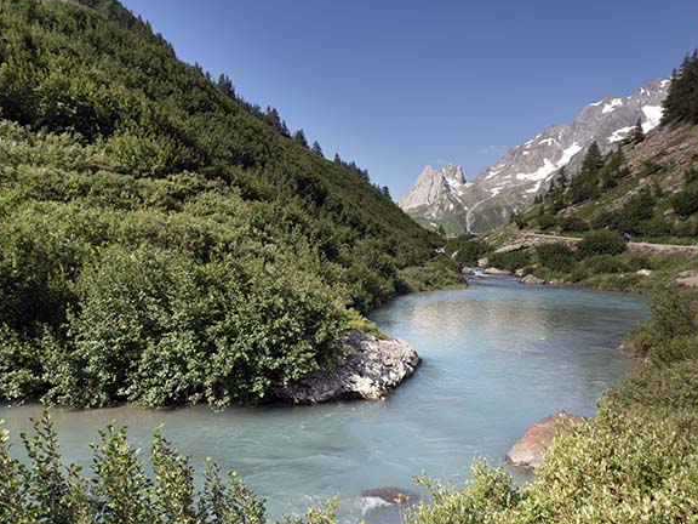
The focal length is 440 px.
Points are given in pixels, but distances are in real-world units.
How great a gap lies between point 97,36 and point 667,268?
262 ft

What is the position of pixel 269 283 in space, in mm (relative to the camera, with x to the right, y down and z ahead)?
(-3028, 807, 16803)

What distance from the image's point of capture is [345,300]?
114 ft

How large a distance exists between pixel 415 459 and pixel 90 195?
24.5 metres

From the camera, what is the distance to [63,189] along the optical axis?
85.5 feet

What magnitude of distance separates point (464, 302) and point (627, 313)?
15.0 m

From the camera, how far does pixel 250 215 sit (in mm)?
35258

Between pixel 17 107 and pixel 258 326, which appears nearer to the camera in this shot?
pixel 258 326

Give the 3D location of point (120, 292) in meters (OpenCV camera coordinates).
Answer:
(-8.11, 1.10, 15.56)

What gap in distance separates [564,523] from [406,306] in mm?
41096

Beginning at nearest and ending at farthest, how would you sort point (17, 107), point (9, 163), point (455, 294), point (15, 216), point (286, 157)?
point (15, 216), point (9, 163), point (17, 107), point (455, 294), point (286, 157)

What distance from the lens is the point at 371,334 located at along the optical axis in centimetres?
2199

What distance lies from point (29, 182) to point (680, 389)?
104ft

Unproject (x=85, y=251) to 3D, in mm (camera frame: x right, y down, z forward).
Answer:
(-10798, -422, 17933)

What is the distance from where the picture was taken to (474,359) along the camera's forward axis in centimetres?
2417

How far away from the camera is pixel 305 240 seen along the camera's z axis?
40.1 metres

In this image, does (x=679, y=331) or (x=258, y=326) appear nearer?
(x=258, y=326)

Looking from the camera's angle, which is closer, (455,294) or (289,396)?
(289,396)

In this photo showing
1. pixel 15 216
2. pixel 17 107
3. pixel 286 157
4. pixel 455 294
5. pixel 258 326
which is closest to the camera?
pixel 258 326

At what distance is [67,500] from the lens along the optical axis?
528 centimetres

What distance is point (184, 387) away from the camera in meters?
14.8

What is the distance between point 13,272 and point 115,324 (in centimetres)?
391

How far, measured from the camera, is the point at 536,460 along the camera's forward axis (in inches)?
467
